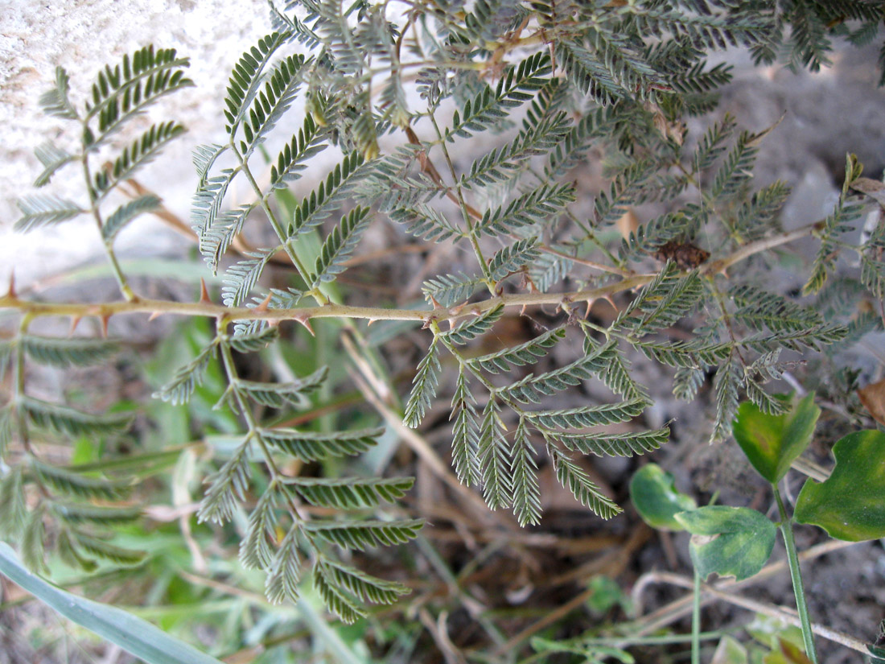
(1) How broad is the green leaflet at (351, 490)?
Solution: 0.2 inches.
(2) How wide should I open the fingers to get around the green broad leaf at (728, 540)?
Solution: 0.5 inches.
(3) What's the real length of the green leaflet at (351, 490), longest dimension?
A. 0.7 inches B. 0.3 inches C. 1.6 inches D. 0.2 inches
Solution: A
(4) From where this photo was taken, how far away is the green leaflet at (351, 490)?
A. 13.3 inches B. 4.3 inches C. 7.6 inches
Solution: B
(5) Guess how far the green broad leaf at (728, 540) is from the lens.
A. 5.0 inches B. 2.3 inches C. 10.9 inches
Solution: A
